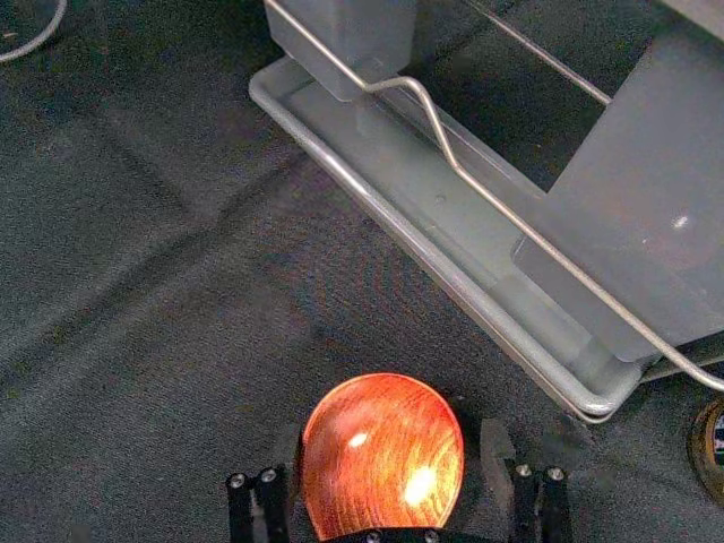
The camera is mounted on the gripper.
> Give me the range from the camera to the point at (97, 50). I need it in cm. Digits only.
26.7
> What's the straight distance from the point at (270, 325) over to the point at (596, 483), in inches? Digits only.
6.2
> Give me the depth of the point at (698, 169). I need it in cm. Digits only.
9.4
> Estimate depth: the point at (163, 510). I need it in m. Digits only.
0.183
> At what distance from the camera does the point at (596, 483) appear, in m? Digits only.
0.186
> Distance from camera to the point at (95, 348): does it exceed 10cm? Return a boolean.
true
